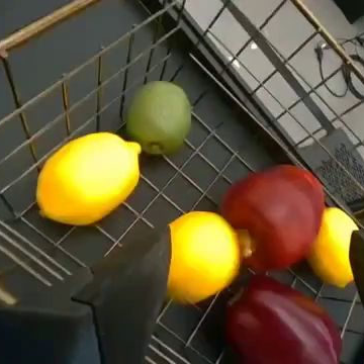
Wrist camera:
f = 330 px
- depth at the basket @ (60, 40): 27.9 centimetres.
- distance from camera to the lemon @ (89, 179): 20.8 centimetres.
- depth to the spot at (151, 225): 26.1 centimetres.
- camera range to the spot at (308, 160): 32.4 centimetres.
